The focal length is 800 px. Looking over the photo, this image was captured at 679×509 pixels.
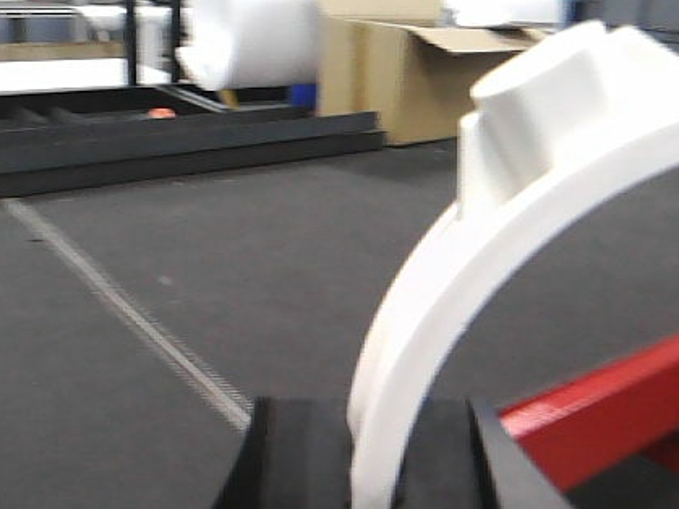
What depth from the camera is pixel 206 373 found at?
2.621ft

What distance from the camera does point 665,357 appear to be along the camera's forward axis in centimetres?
99.8

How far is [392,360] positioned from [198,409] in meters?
0.667

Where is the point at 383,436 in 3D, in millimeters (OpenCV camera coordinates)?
(5, 23, 100)

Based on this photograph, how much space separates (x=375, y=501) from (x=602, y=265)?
1047 millimetres

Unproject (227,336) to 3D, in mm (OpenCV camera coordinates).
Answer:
(-119, 87, 861)

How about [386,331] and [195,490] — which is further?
[195,490]

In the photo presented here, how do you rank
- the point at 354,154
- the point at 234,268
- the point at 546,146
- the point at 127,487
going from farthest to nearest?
1. the point at 354,154
2. the point at 234,268
3. the point at 127,487
4. the point at 546,146

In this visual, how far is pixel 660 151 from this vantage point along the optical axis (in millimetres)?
98

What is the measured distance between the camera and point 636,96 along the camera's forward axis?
0.335ft

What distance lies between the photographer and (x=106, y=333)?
0.857 m

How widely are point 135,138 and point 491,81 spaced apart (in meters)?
1.238

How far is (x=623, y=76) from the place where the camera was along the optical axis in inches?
4.12

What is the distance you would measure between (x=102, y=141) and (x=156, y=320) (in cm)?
47.8

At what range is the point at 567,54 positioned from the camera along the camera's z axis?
10.4cm

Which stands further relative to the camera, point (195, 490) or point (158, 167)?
point (158, 167)

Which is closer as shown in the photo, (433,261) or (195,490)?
(433,261)

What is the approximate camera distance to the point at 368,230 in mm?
1119

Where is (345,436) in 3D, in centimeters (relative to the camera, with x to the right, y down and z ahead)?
(0.1, 2.4, 10.8)

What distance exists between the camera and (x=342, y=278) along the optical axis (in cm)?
98.5

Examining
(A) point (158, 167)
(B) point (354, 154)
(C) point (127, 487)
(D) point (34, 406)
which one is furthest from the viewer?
(B) point (354, 154)

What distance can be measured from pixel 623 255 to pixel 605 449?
0.310 m

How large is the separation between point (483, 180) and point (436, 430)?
34 mm
